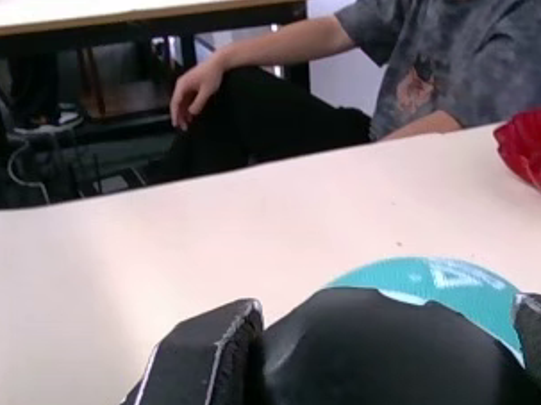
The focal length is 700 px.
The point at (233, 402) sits 74 millimetres from the camera.
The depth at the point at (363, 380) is 75 millimetres.
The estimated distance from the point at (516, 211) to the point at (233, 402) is 700 millimetres.
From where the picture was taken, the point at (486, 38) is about 1102 millimetres away.
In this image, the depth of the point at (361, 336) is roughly 81 millimetres.
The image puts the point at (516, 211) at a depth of 722 millimetres.
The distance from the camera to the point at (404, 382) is 75 millimetres.
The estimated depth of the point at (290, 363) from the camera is 78 millimetres.
